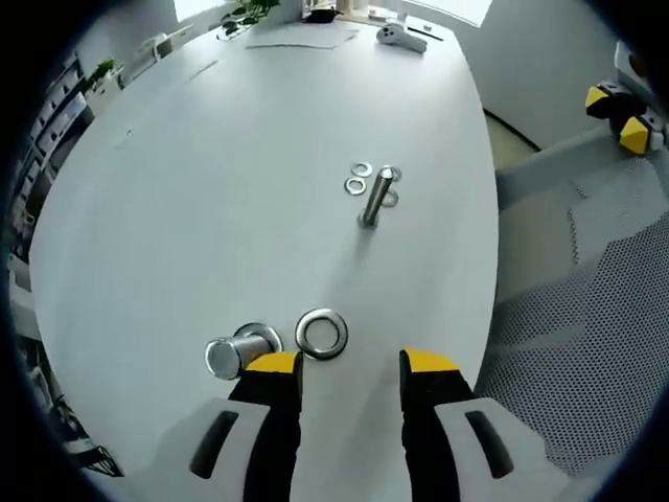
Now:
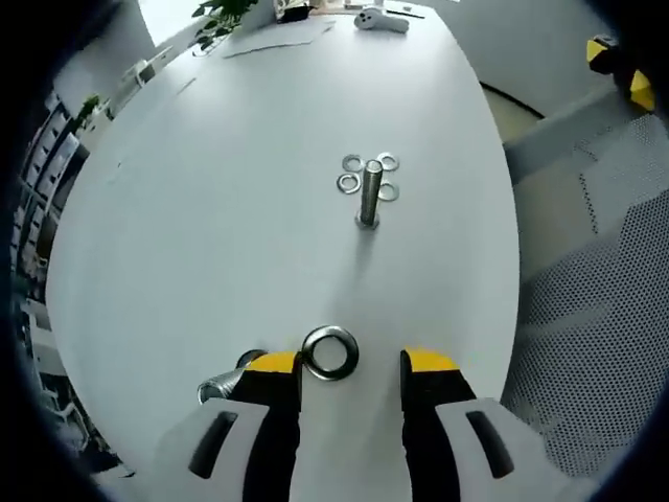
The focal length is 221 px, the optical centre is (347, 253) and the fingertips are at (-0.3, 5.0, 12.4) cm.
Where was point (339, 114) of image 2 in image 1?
[352, 122]
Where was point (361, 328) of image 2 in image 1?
[353, 315]
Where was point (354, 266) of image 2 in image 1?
[352, 259]
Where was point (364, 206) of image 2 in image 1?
[368, 207]
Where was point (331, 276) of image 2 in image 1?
[330, 265]
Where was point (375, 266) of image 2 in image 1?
[372, 261]
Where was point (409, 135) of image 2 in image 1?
[415, 149]
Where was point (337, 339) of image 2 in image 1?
[329, 321]
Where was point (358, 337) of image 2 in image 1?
[348, 322]
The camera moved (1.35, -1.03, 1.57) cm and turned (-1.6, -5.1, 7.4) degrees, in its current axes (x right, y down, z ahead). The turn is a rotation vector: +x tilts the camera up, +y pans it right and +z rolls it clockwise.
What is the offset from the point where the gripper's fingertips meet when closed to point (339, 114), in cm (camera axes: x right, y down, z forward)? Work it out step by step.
Same point in image 1: (352, 122)
Lens distortion: large, but it has little effect on this depth
Corrected for the turn = (352, 122) rotated by (1.6, 5.1, -7.4) degrees = (354, 112)
Shift in x = 354 - 339 = 15 px
Pixels from centre = 354 - 347 = 7 px
Depth = (focal length * move right - pixels from centre * move ahead) / shift = (221 * 1.35 - 7 * 1.57) / 15 = (298.35 - 10.99) / 15 = 287.36 / 15 = 19.2 cm
Right of the camera ~ -0.8 cm
Down from the camera ~ -14.1 cm
Offset = (right, down, depth) - fingertips = (-0.8, -14.1, 19.2) - (-0.3, 5.0, 12.4) = (-0.5, -19.1, 6.8) cm
Between the fingers? no
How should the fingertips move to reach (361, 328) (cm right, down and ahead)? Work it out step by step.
Same point in image 1: (353, 315)
Lens distortion: small
Corrected for the turn = (353, 315) rotated by (1.6, 5.1, -7.4) degrees = (380, 306)
Shift in y = 306 - 328 = -22 px
Pixels from centre = 306 - 253 = 53 px
Depth = (focal length * move down - pixels from centre * move ahead) / shift = (221 * (-1.03) - 53 * 1.57) / (-22) = (-227.63 - 83.21) / (-22) = -310.84 / (-22) = 14.1 cm
Right of the camera ~ 0.9 cm
Down from the camera ~ 5.0 cm
Offset = (right, down, depth) - fingertips = (0.9, 5.0, 14.1) - (-0.3, 5.0, 12.4) = (1.2, 0.0, 1.7) cm
Between the fingers? no
